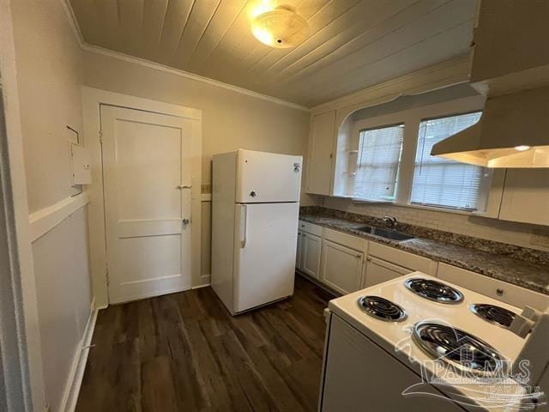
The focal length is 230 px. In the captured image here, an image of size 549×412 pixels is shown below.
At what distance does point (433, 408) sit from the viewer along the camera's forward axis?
664mm

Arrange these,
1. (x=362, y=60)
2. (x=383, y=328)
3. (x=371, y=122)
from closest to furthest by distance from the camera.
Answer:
(x=383, y=328)
(x=362, y=60)
(x=371, y=122)

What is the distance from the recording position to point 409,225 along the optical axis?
101 inches

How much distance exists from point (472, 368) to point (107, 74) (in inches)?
123

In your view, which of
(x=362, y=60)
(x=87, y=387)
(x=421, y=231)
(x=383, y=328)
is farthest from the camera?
(x=421, y=231)

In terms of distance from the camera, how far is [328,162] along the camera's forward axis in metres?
3.23

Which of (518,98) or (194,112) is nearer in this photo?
(518,98)

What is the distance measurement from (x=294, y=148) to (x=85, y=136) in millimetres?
2468

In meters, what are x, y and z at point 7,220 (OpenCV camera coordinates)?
(-0.81, 0.04, 0.69)

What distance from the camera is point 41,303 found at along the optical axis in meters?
0.96

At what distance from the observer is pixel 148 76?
2.31 meters

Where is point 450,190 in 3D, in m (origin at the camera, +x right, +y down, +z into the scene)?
(1.78, -0.15, 2.28)

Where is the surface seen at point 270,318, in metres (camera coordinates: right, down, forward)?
(-0.04, 1.14, 2.30)

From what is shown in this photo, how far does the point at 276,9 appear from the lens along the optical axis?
143 cm

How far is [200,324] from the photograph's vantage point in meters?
2.15

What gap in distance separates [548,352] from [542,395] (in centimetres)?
10

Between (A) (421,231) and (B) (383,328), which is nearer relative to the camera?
(B) (383,328)

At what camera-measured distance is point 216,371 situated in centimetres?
165

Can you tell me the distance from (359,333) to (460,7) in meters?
1.93

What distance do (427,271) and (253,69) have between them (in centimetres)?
247

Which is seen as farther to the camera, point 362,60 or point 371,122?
point 371,122

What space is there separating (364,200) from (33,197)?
2964mm

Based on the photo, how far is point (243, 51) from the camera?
6.50 feet
